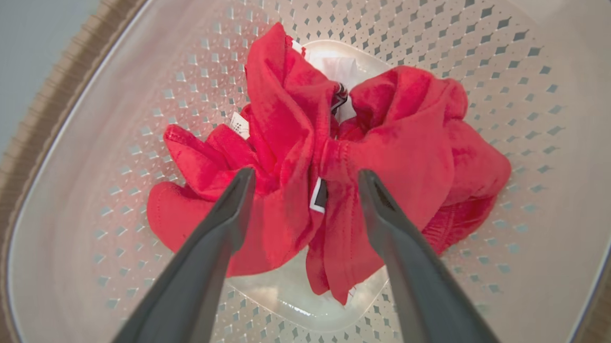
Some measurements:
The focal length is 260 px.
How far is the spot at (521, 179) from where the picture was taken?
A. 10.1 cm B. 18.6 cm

B

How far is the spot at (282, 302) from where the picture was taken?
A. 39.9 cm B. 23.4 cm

B

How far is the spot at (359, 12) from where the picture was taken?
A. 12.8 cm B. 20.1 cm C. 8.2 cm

B

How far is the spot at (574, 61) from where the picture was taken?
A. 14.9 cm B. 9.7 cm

A

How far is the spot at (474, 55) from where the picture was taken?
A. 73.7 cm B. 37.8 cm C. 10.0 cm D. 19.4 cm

D

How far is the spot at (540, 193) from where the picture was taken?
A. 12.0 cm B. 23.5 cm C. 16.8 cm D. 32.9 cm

C

